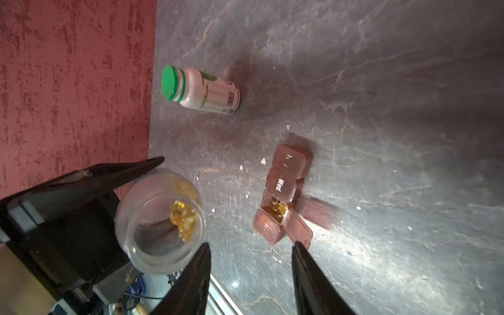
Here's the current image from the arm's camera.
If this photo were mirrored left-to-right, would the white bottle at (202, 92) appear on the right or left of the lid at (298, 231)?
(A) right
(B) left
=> (A)
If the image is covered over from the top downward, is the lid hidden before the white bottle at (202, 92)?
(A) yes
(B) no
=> (B)
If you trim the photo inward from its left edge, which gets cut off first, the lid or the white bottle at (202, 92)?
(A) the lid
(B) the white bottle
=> (B)
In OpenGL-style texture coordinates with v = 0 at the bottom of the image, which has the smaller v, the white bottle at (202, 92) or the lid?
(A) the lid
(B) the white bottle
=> (A)
